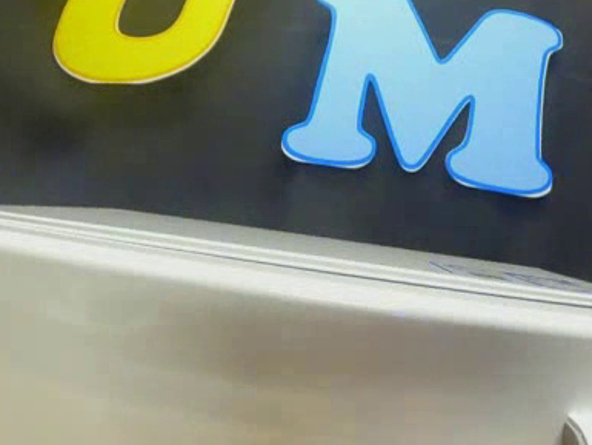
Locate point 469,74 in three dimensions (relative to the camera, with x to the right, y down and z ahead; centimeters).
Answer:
(21.9, -23.0, 61.4)

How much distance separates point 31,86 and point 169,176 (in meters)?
0.281

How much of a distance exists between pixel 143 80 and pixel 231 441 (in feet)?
1.983

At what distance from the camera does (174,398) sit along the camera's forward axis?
13.1 centimetres

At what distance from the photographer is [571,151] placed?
59.4cm

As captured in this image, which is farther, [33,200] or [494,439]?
[33,200]

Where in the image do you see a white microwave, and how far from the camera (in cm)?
(259, 402), 12.9 cm

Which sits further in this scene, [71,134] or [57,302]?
[71,134]

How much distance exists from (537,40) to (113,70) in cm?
58.5

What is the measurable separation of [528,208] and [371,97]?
0.256 m

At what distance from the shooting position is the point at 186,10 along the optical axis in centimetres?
64.0

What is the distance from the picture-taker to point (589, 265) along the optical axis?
571 millimetres

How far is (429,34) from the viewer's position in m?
0.624

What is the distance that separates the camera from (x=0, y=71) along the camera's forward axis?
0.633 metres

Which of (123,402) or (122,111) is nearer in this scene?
(123,402)

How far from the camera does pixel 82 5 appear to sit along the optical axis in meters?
0.645

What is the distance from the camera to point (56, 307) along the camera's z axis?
0.446 feet

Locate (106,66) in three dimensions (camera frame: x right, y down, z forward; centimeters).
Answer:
(-26.6, -24.7, 63.2)
